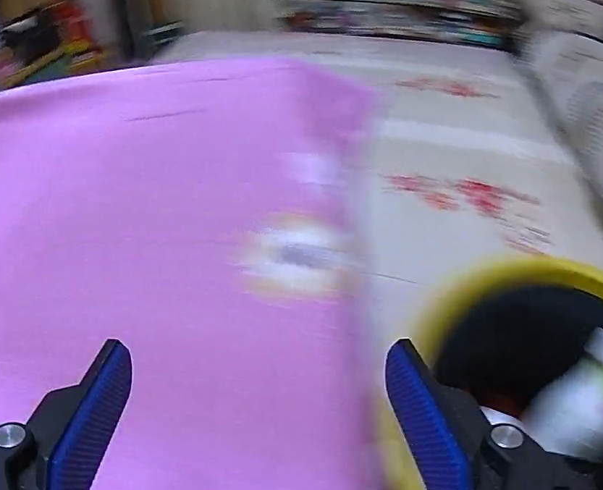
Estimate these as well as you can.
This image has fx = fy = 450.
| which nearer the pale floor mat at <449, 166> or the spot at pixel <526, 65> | The pale floor mat at <449, 166>. |
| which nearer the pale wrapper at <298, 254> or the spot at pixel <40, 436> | The spot at pixel <40, 436>. |
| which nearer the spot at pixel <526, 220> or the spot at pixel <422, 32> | The spot at pixel <526, 220>. |
